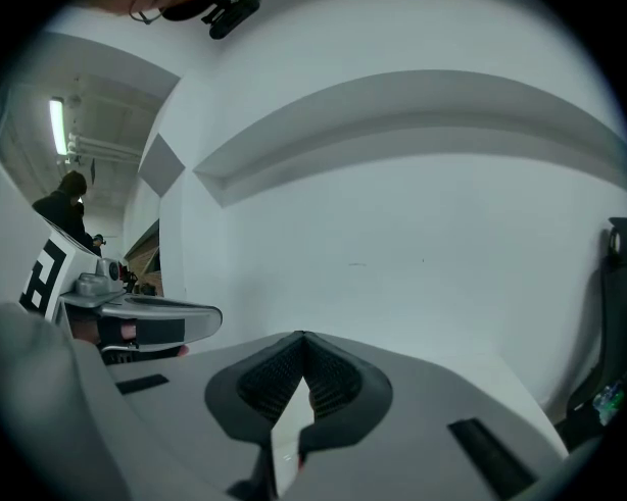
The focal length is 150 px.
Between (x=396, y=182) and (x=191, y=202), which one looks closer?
(x=396, y=182)

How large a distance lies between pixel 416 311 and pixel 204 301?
0.749 m

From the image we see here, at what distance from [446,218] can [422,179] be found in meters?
0.119

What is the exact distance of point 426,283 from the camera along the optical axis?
0.338m

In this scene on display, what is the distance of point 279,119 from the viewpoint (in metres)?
0.368

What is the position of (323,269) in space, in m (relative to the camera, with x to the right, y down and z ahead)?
(0.029, 0.057, 0.450)

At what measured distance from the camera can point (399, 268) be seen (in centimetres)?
36.6

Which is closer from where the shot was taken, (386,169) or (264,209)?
(386,169)

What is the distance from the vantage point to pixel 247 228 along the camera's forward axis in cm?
57.1

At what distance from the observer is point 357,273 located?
410 millimetres

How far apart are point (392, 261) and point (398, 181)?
0.214 metres

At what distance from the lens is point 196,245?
1.753ft

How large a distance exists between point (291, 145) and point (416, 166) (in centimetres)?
40.9

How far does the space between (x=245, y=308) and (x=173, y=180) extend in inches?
27.42

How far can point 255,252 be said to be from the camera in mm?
555

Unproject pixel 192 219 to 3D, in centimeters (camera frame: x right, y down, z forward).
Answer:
(-48.8, -12.7, 52.3)

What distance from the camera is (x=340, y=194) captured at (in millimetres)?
426

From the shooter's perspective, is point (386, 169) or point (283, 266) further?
point (283, 266)

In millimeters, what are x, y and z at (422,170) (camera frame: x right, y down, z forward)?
(286, -211, 335)

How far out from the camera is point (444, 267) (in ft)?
1.048

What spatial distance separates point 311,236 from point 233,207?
0.396 metres
